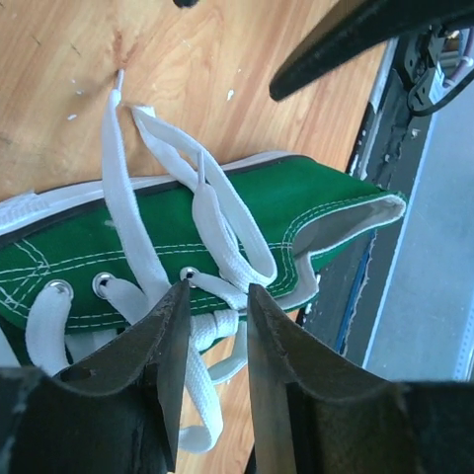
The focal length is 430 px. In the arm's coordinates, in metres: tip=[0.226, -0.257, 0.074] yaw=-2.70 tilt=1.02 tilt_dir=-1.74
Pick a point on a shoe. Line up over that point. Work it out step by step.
Shoe: at (21, 290)
Spot straight below the gripper: (171, 278)
Offset right in the picture ≈ -0.056 m
Offset up in the picture ≈ 0.003 m
Picture right, in the arm's axes = (cos(yaw), sin(yaw)) = (cos(-2.70), sin(-2.70)) = (-0.904, -0.427)
Picture up, in the arm's axes = (-sin(yaw), cos(yaw)) = (0.427, -0.904)
Move = offset right × picture right + offset up × picture up = -0.056 × (-0.904, -0.427) + 0.003 × (0.427, -0.904) = (0.052, 0.021) m
New position = tip + move = (0.226, -0.257) + (0.052, 0.021) = (0.278, -0.236) m
Distance to move = √(0.052² + 0.021²) = 0.056 m
Lined up before the move (within 0.02 m)? 0.056 ≥ 0.02, so no
